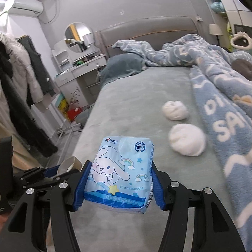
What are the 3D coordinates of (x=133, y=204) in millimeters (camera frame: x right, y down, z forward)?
(7, 59, 76)

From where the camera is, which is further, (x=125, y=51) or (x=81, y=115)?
(x=81, y=115)

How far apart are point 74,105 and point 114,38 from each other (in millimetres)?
1133

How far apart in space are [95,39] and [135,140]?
5.745 ft

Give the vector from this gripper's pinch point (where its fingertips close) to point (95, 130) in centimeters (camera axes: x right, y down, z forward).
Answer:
(-9.5, -2.9, 25.9)

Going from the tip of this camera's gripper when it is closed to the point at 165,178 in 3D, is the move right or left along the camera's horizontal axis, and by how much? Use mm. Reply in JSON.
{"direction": "right", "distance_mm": 38}

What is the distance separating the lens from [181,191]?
64mm

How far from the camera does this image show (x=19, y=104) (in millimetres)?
453

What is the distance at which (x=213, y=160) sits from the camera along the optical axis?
171 mm

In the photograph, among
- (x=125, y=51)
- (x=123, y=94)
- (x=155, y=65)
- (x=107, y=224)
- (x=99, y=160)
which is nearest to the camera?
(x=99, y=160)

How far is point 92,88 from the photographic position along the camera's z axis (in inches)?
70.21

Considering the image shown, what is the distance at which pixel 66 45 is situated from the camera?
133.6 centimetres

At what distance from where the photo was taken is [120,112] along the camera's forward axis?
419mm

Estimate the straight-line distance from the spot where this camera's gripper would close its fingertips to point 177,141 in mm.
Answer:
129

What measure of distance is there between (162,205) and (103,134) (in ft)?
0.991

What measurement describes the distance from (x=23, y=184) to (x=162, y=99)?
0.452 metres

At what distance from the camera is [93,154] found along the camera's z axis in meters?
0.290

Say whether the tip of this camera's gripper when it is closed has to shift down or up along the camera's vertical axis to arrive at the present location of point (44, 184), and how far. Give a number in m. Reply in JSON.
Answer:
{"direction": "down", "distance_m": 0.045}

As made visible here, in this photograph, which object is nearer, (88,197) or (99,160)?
(88,197)

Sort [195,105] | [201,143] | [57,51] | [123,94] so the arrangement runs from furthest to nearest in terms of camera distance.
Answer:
[57,51], [123,94], [195,105], [201,143]

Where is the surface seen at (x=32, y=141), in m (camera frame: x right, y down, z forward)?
(-0.572, 0.091, 0.566)

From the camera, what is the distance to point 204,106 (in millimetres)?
255

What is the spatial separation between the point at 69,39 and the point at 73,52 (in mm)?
1306

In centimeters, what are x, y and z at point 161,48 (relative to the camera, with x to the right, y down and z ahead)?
(48.7, -103.8, 130.5)

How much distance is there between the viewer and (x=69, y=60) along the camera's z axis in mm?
1463

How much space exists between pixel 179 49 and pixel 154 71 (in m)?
0.244

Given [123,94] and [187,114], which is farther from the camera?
[123,94]
